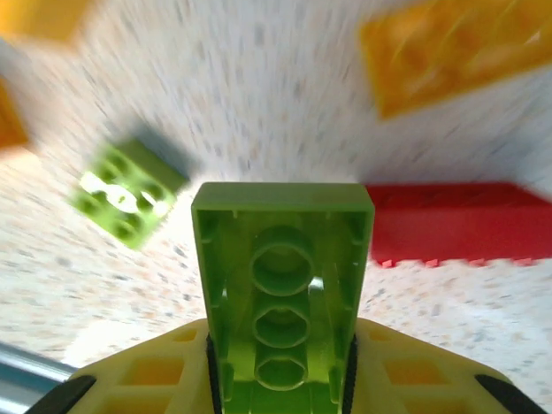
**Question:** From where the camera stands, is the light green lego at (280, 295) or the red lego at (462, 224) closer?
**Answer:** light green lego

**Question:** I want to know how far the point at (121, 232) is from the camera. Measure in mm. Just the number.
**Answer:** 136

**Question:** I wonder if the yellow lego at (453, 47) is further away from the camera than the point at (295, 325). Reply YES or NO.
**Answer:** YES

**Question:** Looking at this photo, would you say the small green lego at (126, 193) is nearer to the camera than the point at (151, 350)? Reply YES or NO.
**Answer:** NO

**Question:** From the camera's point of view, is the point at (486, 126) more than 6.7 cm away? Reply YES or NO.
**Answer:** YES

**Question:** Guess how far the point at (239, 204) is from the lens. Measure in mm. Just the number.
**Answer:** 60

